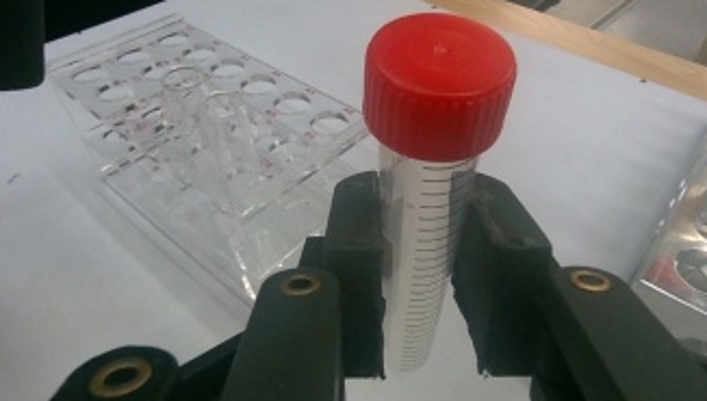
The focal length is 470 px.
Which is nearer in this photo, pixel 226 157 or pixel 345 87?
pixel 226 157

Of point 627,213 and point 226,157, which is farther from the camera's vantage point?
point 627,213

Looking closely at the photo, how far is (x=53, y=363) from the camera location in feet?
0.689

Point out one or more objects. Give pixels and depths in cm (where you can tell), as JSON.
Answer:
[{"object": "red cap", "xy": [439, 94], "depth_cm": 5.4}, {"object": "clear plastic rack", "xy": [217, 141]}]

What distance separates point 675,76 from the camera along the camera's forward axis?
1.284ft

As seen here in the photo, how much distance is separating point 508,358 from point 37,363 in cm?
21.4

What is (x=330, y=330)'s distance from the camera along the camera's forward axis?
0.063 metres

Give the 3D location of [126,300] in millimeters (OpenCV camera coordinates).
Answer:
(-109, 48, 232)

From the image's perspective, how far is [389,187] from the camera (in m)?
0.075

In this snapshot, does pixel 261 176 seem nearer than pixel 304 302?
No

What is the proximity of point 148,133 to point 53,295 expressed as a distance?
0.321 feet

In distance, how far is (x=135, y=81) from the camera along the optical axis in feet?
0.787

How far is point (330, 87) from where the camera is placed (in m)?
0.356

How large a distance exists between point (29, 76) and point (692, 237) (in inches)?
7.51

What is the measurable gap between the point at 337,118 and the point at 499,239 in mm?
150

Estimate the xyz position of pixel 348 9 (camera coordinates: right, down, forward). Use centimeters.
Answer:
(-0.4, -17.8, 44.7)

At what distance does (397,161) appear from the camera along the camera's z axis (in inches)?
2.69

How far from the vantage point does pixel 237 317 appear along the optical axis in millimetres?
223
